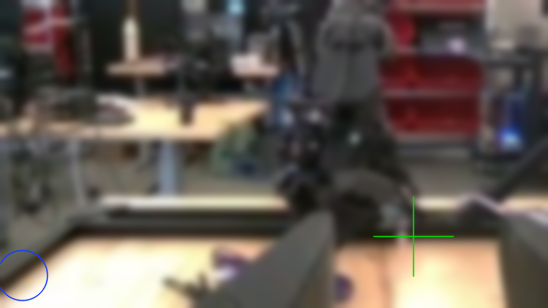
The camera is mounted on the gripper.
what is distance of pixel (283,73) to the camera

14.7 ft

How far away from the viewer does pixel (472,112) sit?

13.5 ft

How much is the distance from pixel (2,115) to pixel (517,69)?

9.1 ft

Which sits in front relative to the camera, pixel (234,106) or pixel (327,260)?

pixel (327,260)

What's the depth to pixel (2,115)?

7.1 ft

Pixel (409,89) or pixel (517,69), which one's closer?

pixel (517,69)

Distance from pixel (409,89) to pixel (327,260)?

13.9 ft

